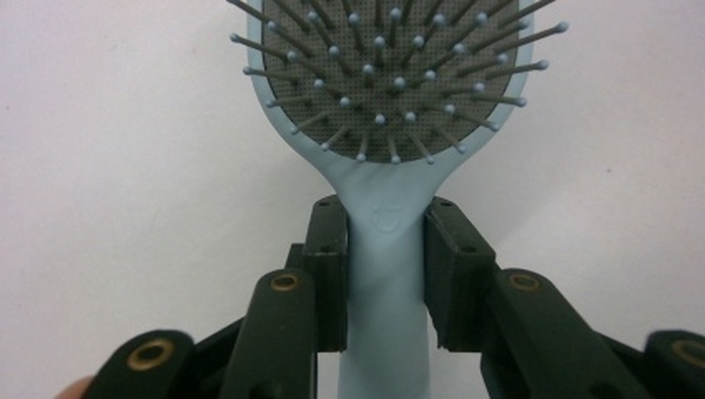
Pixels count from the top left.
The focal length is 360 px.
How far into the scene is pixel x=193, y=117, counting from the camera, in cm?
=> 19.5 cm
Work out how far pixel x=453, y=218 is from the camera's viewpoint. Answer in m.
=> 0.089 m
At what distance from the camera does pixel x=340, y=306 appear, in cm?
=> 7.8 cm
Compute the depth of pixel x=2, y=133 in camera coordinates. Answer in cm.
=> 20.4 cm
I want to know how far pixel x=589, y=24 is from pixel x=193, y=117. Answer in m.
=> 0.216 m
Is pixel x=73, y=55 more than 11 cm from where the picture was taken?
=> yes
